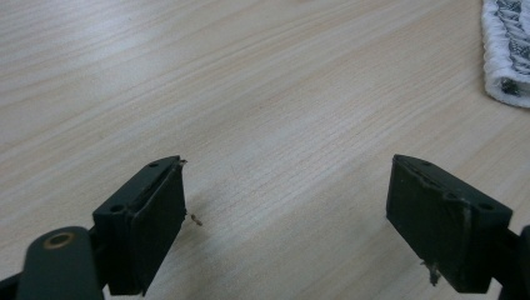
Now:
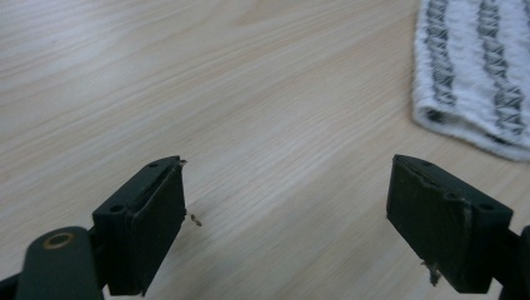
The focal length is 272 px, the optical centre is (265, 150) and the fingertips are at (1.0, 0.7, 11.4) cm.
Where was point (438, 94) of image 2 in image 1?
[515, 64]
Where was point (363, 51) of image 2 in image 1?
[426, 26]
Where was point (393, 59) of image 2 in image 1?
[459, 33]
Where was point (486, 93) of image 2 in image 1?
out of view
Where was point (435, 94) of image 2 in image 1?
[512, 64]
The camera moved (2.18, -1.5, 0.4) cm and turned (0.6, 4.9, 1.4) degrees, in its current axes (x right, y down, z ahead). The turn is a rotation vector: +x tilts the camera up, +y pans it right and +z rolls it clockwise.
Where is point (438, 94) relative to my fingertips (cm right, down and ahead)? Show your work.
Match in image 1: (515, 64)
Lens distortion: small
Without the rotation = (515, 64) rotated by (-0.6, -4.9, -1.4) degrees = (473, 68)
Disparity in x = 473 − 438 = 35 px
Pixels from centre = 473 − 265 = 208 px
Depth = (focal length × move right − pixels from centre × move ahead) / disparity = (272 × 2.18 − 208 × 0.4) / 35 = (592.96 − 83.2) / 35 = 509.76 / 35 = 14.6 cm
Right of the camera = (x − centre x) × depth / focal length = (438 − 265) × 14.6 / 272 = 9.3 cm
Down from the camera = (y − centre y) × depth / focal length = (94 − 150) × 14.6 / 272 = -3.0 cm
Offset = (right, down, depth) − fingertips = (9.3, -3.0, 14.6) − (1.0, 0.7, 11.4) = (8.3, -3.7, 3.2) cm
Between the fingers? no
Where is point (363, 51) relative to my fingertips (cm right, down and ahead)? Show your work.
Match in image 1: (426, 26)
Lens distortion: small
Without the rotation = (426, 26) rotated by (-0.6, -4.9, -1.4) degrees = (393, 31)
Disparity in x = 393 − 363 = 30 px
Pixels from centre = 393 − 265 = 128 px
Depth = (focal length × move right − pixels from centre × move ahead) / disparity = (272 × 2.18 − 128 × 0.4) / 30 = (592.96 − 51.2) / 30 = 541.76 / 30 = 18.1 cm
Right of the camera = (x − centre x) × depth / focal length = (363 − 265) × 18.1 / 272 = 6.5 cm
Down from the camera = (y − centre y) × depth / focal length = (51 − 150) × 18.1 / 272 = -6.6 cm
Offset = (right, down, depth) − fingertips = (6.5, -6.6, 18.1) − (1.0, 0.7, 11.4) = (5.5, -7.3, 6.7) cm
Between the fingers? no
